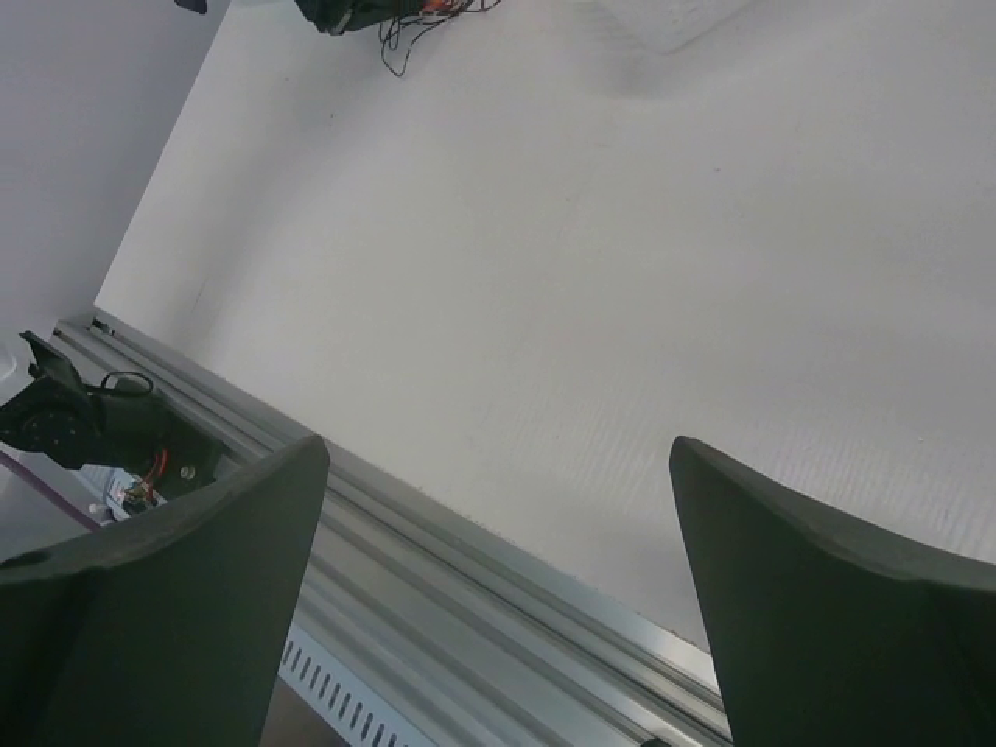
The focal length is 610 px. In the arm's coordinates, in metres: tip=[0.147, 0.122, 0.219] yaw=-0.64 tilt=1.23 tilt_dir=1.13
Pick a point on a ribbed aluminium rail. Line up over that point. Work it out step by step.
Ribbed aluminium rail: pixel (433, 637)
Where the gripper would land: (696, 508)
Gap right in the image ≈ -0.172 m
Gap up in the image ≈ -0.076 m
Image right, in the arm's axes = (cos(yaw), sin(yaw)) = (cos(-0.64), sin(-0.64)) = (0.802, -0.597)
Image up, in the arm's axes = (-sin(yaw), cos(yaw)) = (0.597, 0.802)
Move = gap right × image right + gap up × image up = -0.172 × (0.802, -0.597) + (-0.076) × (0.597, 0.802) = (-0.183, 0.042) m
Goal = tip + move = (0.147, 0.122) + (-0.183, 0.042) = (-0.036, 0.164) m
Distance to move = √((-0.183)² + 0.042²) = 0.188 m
Lined up before the move (within 0.02 m)? 0.188 ≥ 0.02, so no
